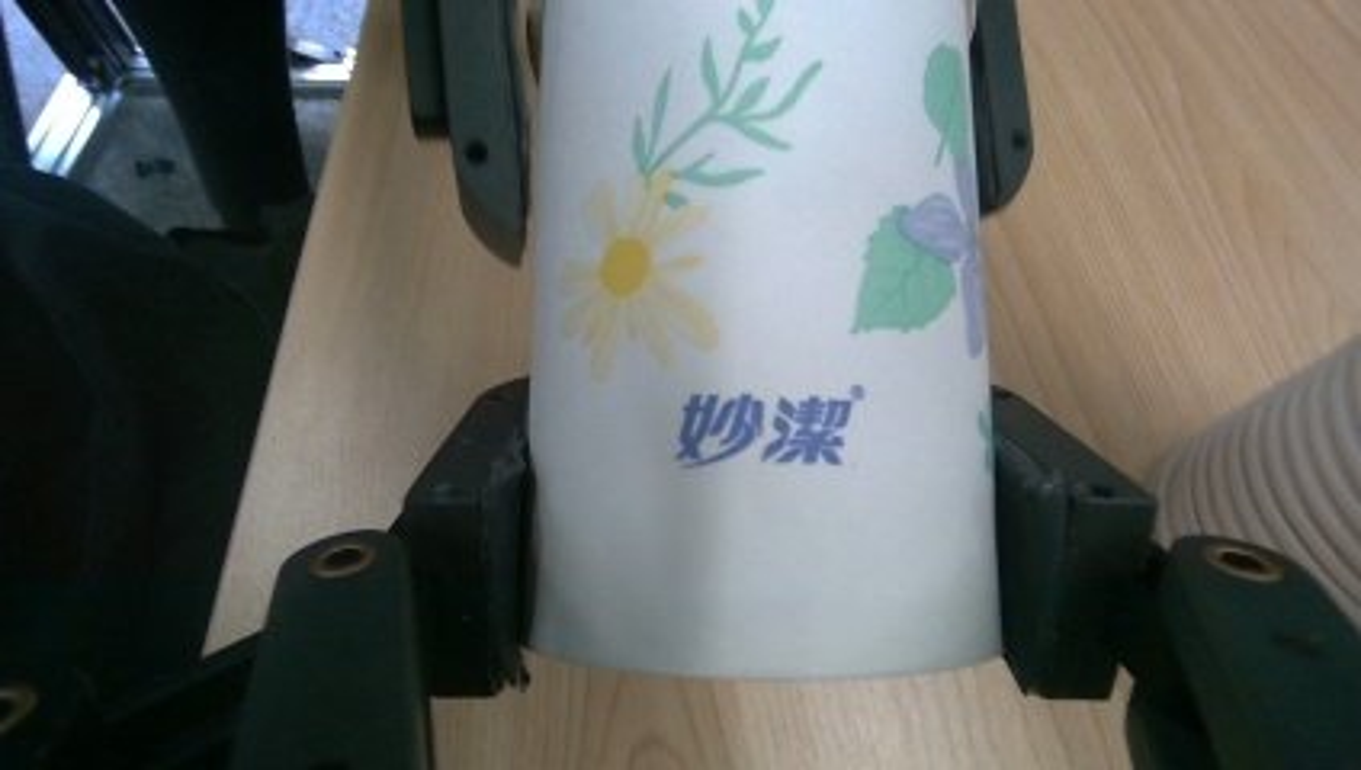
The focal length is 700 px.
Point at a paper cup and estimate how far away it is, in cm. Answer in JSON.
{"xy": [755, 322], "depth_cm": 6.7}
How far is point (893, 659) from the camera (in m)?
0.07
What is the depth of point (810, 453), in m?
0.07
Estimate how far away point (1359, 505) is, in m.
0.13
